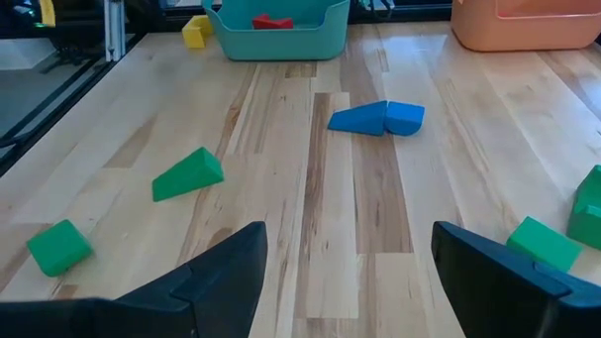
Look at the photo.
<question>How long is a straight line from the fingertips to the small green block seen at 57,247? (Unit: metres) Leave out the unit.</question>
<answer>0.248</answer>
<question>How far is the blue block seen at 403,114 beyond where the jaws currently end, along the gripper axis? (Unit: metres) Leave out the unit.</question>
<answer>0.237</answer>
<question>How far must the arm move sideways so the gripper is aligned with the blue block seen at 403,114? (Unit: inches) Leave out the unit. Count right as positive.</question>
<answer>+2.8</answer>
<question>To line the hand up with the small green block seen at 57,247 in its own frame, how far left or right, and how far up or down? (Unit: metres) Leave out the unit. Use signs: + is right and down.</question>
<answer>[-0.210, +0.075]</answer>
